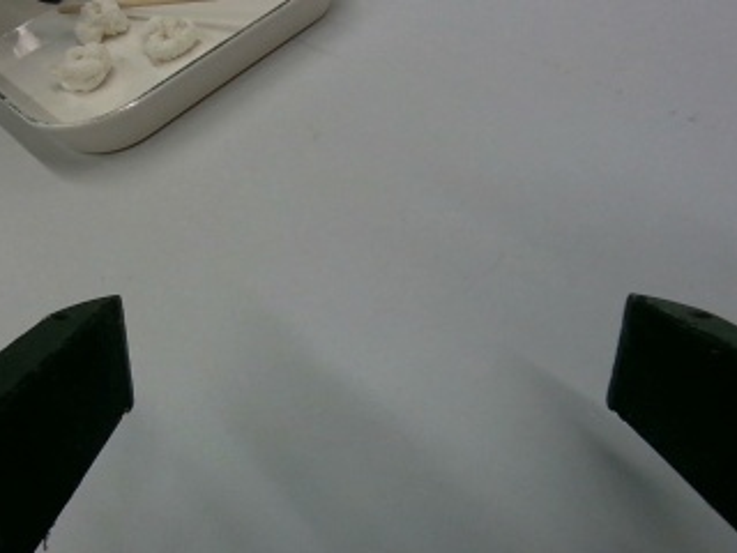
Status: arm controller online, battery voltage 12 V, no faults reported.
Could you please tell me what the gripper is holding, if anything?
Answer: The gripper isn't holding anything; its two dark jaws are open and empty.
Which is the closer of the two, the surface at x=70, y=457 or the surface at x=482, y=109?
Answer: the surface at x=70, y=457
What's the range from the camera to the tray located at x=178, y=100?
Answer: 177 mm
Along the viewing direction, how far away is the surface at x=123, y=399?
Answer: 84 mm
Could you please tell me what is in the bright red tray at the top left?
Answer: The tray at the top left is actually white with a dark edge, and it holds a few white, lumpy pieces.
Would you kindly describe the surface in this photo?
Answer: It is a plain, smooth, whitish surface with some soft shadows on it.
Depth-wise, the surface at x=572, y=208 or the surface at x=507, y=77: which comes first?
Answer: the surface at x=572, y=208
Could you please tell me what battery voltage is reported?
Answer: 12 V
